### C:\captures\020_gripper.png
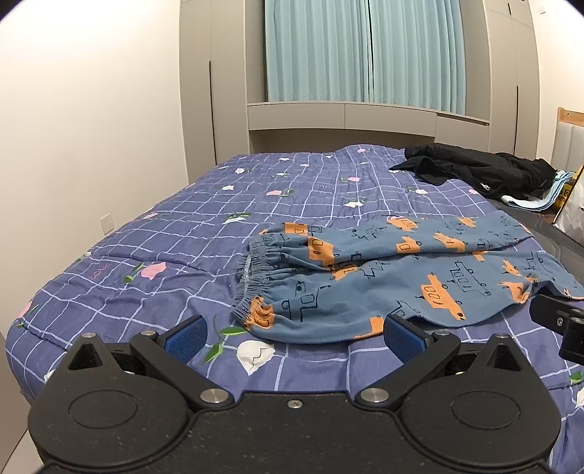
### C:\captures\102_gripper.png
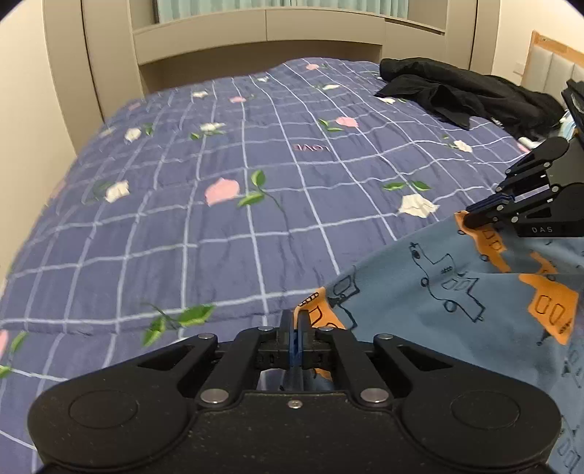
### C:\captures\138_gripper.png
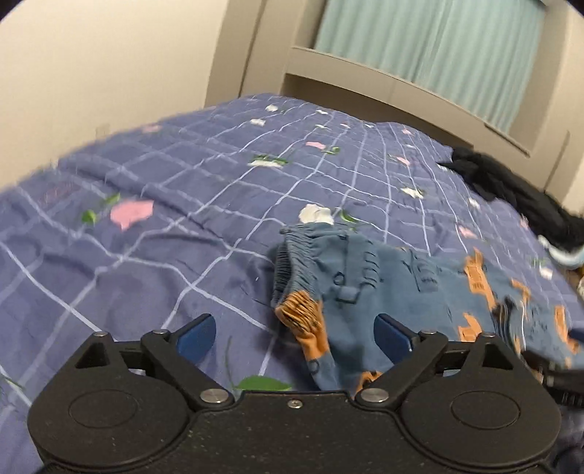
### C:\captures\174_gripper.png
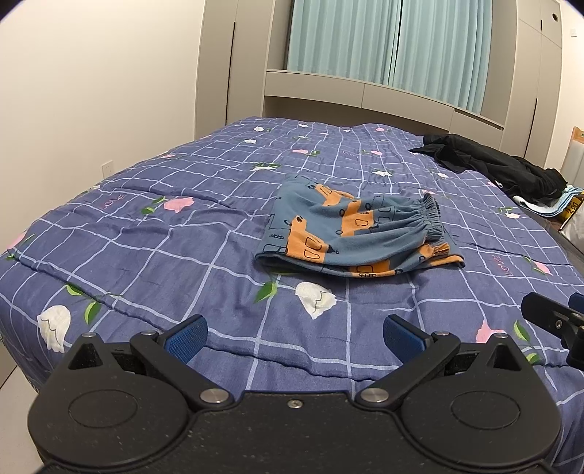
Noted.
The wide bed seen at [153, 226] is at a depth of 0.9 feet.
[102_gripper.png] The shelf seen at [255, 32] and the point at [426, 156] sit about 4.1 feet from each other.
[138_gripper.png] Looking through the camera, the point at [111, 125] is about 3.3 feet away.
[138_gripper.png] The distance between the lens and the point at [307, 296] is 0.5 feet.
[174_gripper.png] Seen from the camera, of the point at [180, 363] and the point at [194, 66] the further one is the point at [194, 66].
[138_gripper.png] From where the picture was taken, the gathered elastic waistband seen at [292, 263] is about 0.6 feet away.
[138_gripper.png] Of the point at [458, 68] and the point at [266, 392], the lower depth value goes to the point at [266, 392].
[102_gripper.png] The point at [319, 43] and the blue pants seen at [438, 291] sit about 5.1 feet from each other.
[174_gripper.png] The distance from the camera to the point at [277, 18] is 4.8 feet.
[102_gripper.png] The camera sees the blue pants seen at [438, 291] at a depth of 0.7 feet.
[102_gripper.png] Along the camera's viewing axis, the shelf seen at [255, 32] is 3.5 feet out.
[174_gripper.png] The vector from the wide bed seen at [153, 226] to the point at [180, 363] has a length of 0.9 feet.
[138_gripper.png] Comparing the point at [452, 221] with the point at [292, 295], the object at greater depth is the point at [452, 221].
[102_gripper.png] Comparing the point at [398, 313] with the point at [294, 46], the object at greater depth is the point at [294, 46].
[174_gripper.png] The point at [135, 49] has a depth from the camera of 3.2 feet.
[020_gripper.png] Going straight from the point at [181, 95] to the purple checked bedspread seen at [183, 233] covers 5.9 feet.
